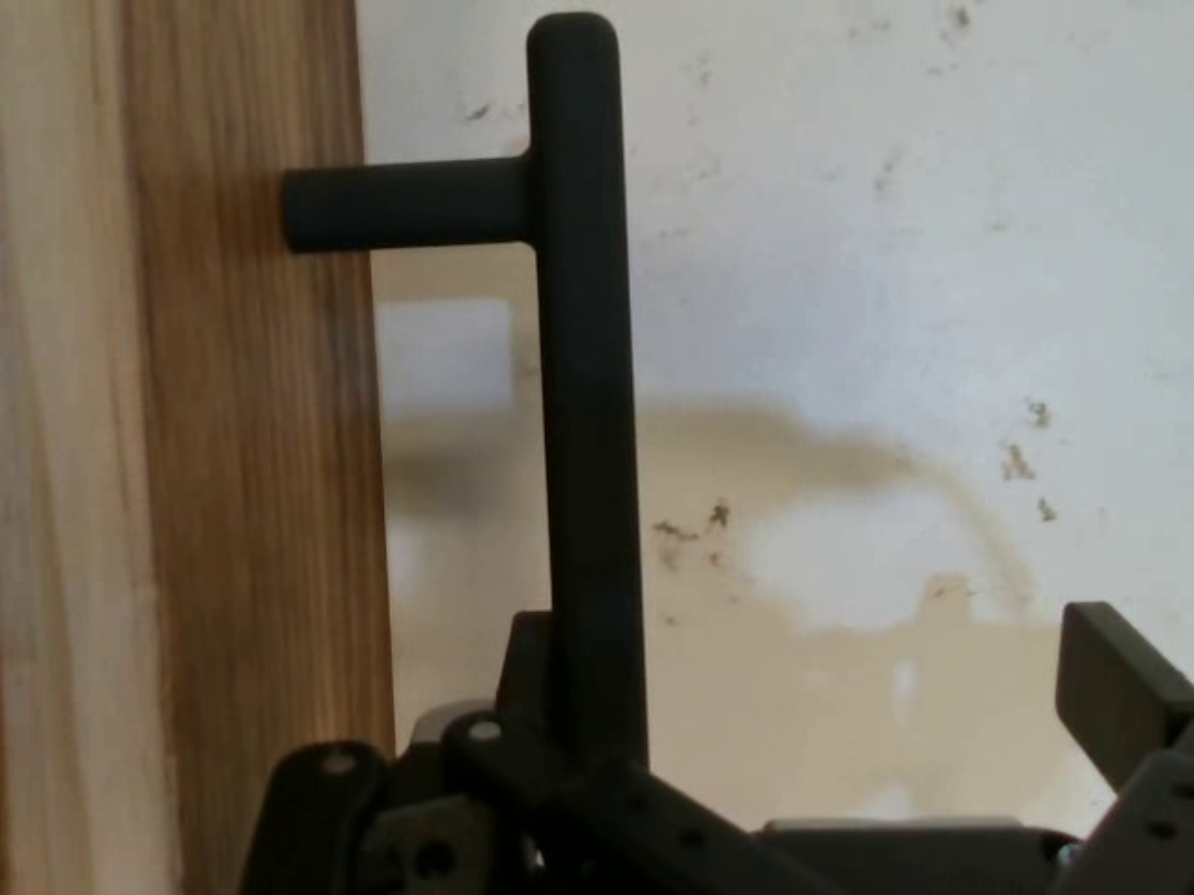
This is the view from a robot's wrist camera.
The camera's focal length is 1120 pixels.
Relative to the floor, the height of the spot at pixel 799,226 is 0.0 centimetres.
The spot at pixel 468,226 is 6.8 centimetres above the floor.
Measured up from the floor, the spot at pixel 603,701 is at 7.0 centimetres.
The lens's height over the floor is 24.7 centimetres.
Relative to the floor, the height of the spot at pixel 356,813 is 14.0 centimetres.
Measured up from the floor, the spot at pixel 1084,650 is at 7.9 centimetres.
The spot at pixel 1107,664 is 8.7 centimetres above the floor.
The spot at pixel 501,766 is 13.0 centimetres above the floor.
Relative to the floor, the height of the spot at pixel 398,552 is 0.0 centimetres.
